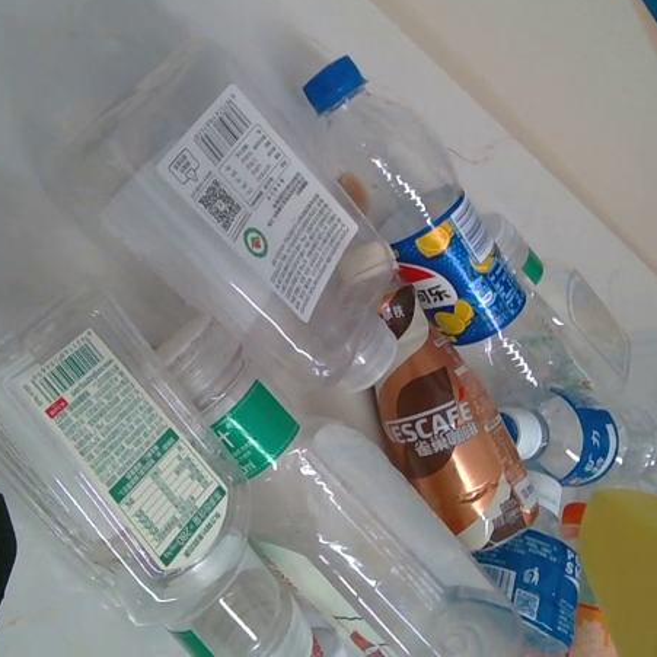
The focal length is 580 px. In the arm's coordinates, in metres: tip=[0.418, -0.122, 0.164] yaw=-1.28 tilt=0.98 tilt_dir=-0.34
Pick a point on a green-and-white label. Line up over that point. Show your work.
Green-and-white label: at (172, 500)
Spot straight below the gripper: (84, 503)
Offset right in the picture ≈ 0.027 m
Offset up in the picture ≈ 0.000 m
Picture right, in the arm's axes = (cos(yaw), sin(yaw)) = (cos(-1.28), sin(-1.28)) = (0.287, -0.958)
Picture up, in the arm's axes = (-sin(yaw), cos(yaw)) = (0.958, 0.287)
Move = offset right · picture right + offset up · picture up = 0.027 · (0.287, -0.958) + 0.000 · (0.958, 0.287) = (0.008, -0.026) m
Target = tip + move = (0.418, -0.122) + (0.008, -0.026) = (0.426, -0.148) m
Distance to move = √(0.008² + (-0.026)²) = 0.027 m
Lined up to begin with (within 0.02 m)? 0.027 ≥ 0.02, so no
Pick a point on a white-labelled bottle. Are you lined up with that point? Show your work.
White-labelled bottle: at (191, 176)
Spot straight below the gripper: (84, 503)
Offset right in the picture ≈ 0.030 m
Offset up in the picture ≈ 0.112 m
Picture right, in the arm's axes = (cos(yaw), sin(yaw)) = (cos(-1.28), sin(-1.28)) = (0.287, -0.958)
Picture up, in the arm's axes = (-sin(yaw), cos(yaw)) = (0.958, 0.287)
Move = offset right · picture right + offset up · picture up = 0.030 · (0.287, -0.958) + 0.112 · (0.958, 0.287) = (0.116, 0.003) m
Target = tip + move = (0.418, -0.122) + (0.116, 0.003) = (0.534, -0.119) m
Distance to move = √(0.116² + 0.003²) = 0.116 m
Lined up (within 0.02 m)? 0.116 ≥ 0.02, so no
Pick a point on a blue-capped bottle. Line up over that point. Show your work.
Blue-capped bottle: at (389, 160)
Spot straight below the gripper: (84, 503)
Offset right in the picture ≈ 0.152 m
Offset up in the picture ≈ 0.166 m
Picture right, in the arm's axes = (cos(yaw), sin(yaw)) = (cos(-1.28), sin(-1.28)) = (0.287, -0.958)
Picture up, in the arm's axes = (-sin(yaw), cos(yaw)) = (0.958, 0.287)
Move = offset right · picture right + offset up · picture up = 0.152 · (0.287, -0.958) + 0.166 · (0.958, 0.287) = (0.203, -0.098) m
Target = tip + move = (0.418, -0.122) + (0.203, -0.098) = (0.621, -0.220) m
Distance to move = √(0.203² + (-0.098)²) = 0.225 m
Lined up to begin with (within 0.02 m)? 0.225 ≥ 0.02, so no
